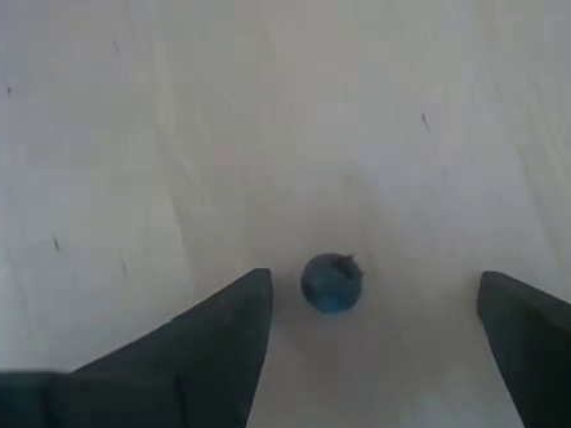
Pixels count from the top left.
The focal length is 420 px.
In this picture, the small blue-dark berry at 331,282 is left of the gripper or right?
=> Left.
